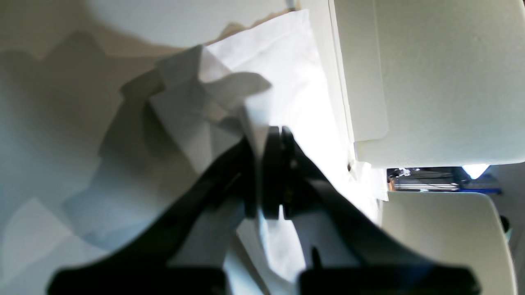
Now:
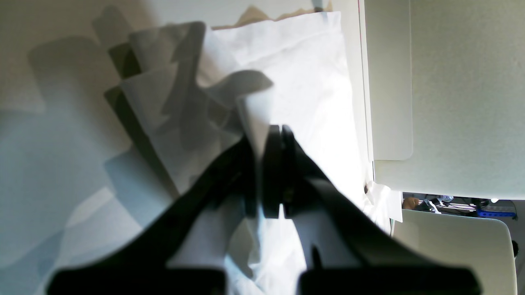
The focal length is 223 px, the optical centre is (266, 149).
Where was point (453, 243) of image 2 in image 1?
[438, 218]
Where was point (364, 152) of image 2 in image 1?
[345, 133]
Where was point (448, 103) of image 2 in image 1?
[413, 83]
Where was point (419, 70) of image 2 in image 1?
[386, 55]
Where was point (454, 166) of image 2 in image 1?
[425, 139]
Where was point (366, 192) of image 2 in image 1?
[349, 170]
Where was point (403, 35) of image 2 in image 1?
[369, 25]
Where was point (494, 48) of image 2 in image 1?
[447, 31]
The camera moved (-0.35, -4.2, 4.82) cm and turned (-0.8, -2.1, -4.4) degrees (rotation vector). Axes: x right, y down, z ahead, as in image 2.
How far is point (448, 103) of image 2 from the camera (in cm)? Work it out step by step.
Same point in image 1: (413, 83)
Lens distortion: small
With the camera's turn undone = (413, 83) rotated by (0.8, 2.1, 4.4) degrees = (431, 90)
Shift in x = 431 - 448 = -17 px
Pixels from centre = 431 - 266 = 165 px
Depth = (focal length · move right - pixels from centre · move ahead) / shift = (223 · (-0.35) - 165 · 4.82) / (-17) = (-78.05 - 795.3) / (-17) = -873.35 / (-17) = 51.4 cm
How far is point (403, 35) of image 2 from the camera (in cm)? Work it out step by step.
Same point in image 1: (369, 25)
Lens distortion: small
With the camera's turn undone = (369, 25) rotated by (0.8, 2.1, 4.4) degrees = (390, 27)
Shift in x = 390 - 403 = -13 px
Pixels from centre = 390 - 266 = 124 px
Depth = (focal length · move right - pixels from centre · move ahead) / shift = (223 · (-0.35) - 124 · 4.82) / (-13) = (-78.05 - 597.68) / (-13) = -675.73 / (-13) = 52.0 cm
